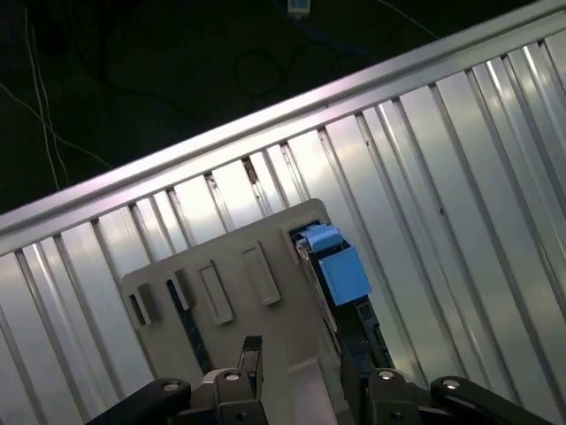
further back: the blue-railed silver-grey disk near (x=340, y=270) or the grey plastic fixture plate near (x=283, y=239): grey plastic fixture plate
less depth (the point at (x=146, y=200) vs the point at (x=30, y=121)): point at (x=146, y=200)
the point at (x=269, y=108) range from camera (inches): 13.5
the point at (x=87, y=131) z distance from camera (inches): 45.5
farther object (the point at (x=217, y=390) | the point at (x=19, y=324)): point at (x=19, y=324)
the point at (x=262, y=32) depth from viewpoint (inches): 45.5
